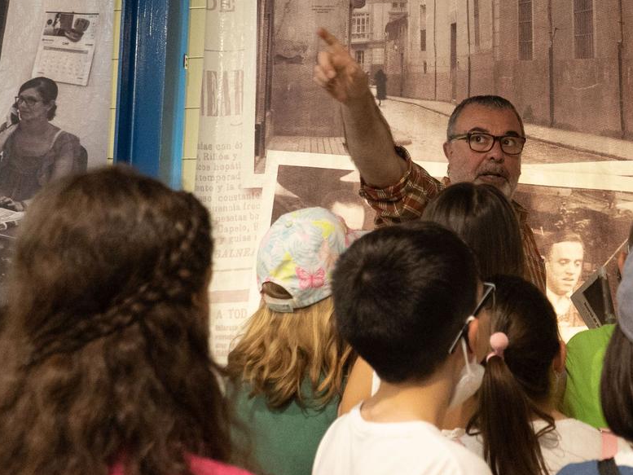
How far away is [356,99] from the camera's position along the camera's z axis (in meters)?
2.78

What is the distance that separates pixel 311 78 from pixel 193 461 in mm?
2802

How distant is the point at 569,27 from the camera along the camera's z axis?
3.67 metres

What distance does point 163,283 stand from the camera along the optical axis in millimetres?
1243

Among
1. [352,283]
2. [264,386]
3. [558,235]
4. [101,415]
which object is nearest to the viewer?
[101,415]

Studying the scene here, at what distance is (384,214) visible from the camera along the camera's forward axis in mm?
2975

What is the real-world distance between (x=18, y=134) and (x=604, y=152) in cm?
197

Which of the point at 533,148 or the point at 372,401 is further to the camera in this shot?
the point at 533,148

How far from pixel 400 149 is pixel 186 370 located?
74.3 inches

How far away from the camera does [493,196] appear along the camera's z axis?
7.39ft

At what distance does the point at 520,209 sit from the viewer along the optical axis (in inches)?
130

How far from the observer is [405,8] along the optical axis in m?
3.90

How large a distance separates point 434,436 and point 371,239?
0.29m

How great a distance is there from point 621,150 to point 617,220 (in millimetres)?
219

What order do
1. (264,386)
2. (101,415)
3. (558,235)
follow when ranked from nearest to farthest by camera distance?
(101,415), (264,386), (558,235)

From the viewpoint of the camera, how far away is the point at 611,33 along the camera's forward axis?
3.61m

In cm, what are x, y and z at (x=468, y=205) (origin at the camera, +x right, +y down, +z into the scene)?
(29, -6, 223)

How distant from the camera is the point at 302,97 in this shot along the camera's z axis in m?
3.92

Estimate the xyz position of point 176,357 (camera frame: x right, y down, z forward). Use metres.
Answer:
(-0.14, 0.12, 1.24)

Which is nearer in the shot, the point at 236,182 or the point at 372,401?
the point at 372,401

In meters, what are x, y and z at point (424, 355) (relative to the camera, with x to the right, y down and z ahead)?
(0.15, 0.16, 1.60)

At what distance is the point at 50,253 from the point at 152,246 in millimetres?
102

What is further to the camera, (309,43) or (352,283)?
(309,43)
